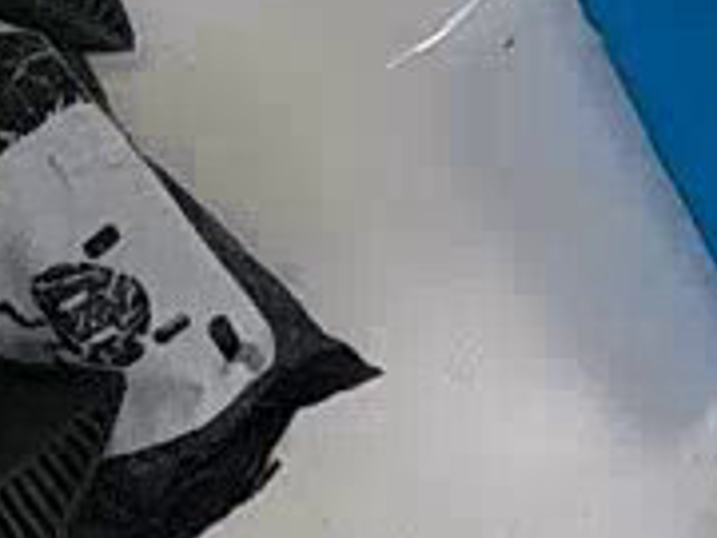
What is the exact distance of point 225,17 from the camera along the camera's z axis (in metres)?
0.262

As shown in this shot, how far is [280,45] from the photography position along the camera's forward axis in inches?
10.74

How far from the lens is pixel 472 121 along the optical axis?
0.314 metres

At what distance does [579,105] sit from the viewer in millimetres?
343

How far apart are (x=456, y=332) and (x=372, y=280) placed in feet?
0.134

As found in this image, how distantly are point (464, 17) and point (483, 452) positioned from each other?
0.523ft

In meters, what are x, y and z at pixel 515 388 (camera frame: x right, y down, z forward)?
(0.060, 0.045, 0.327)

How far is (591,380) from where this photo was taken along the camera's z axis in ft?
1.144

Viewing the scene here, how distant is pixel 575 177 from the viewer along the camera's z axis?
34.1 centimetres

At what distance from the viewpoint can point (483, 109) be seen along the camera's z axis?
1.039ft

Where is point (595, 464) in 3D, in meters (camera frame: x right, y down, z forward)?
(0.097, 0.079, 0.350)

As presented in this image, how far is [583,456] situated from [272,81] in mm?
193

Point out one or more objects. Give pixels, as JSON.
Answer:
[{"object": "packet", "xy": [53, 249]}]

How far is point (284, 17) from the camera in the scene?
0.273 m
